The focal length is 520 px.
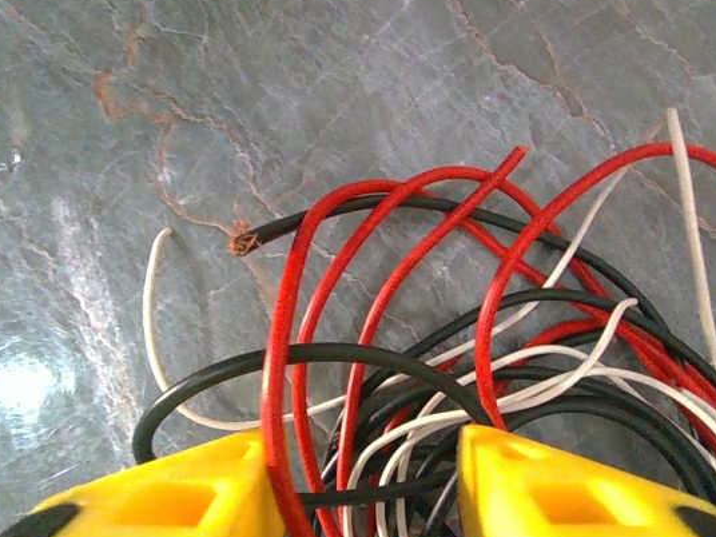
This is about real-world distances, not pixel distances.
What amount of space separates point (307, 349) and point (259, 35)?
99mm

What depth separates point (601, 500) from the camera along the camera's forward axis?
7.0cm

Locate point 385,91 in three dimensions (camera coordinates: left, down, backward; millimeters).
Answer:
(-8, -49, -144)

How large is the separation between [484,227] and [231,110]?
7.6 cm

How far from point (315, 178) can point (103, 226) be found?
0.06 metres

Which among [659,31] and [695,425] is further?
[659,31]

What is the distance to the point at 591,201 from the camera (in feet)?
0.47

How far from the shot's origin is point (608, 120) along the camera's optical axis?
14.6 centimetres

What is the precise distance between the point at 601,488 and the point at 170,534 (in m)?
0.06

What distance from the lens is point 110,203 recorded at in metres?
0.14

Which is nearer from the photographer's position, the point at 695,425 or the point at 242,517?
the point at 242,517

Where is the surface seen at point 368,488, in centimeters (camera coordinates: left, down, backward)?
(-0.2, 4.8, -11.4)

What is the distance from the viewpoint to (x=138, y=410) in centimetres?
13.4

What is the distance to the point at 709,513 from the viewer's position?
0.205 feet

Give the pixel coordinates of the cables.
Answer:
(516,311)

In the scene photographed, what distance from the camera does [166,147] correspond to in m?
0.14

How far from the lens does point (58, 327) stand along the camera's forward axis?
0.442ft
